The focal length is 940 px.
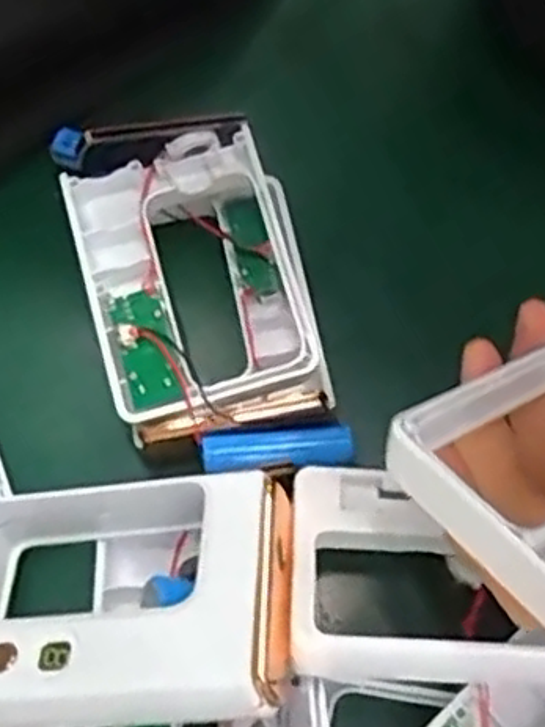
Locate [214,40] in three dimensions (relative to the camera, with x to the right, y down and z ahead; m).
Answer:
(-0.024, -0.134, 0.400)

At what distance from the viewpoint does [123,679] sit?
240 millimetres

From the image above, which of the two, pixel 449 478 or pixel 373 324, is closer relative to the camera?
pixel 449 478

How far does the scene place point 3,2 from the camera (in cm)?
33.5

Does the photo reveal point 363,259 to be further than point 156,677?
Yes

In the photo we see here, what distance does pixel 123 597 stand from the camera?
28.9 cm

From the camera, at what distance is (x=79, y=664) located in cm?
24.4

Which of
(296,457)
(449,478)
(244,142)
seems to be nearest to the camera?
(449,478)

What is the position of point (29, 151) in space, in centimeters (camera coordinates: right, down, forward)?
(-9.2, -8.1, 37.1)

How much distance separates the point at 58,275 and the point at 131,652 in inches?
6.85

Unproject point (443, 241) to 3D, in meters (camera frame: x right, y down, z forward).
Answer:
(0.068, -0.048, 0.369)

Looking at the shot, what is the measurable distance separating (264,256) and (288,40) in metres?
0.122

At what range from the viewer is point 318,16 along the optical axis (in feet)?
1.349

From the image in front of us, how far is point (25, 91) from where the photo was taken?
35.9cm

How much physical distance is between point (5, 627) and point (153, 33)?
240 mm

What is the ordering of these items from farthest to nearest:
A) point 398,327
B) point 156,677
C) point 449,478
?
point 398,327
point 156,677
point 449,478

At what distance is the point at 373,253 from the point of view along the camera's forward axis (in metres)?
0.372

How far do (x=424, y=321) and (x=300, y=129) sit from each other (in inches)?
3.91

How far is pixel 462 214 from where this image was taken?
36.7cm

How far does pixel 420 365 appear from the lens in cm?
37.1

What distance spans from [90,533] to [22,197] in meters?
0.144

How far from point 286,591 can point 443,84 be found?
23.6cm

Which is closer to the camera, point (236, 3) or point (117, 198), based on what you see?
point (117, 198)
